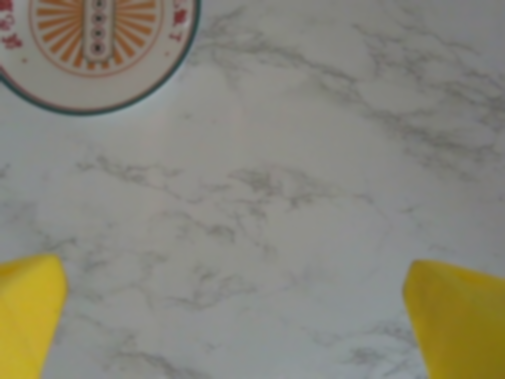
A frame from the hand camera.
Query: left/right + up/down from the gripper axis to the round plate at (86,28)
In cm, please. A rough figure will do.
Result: left 14, up 3
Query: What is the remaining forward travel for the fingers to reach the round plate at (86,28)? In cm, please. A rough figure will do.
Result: 27
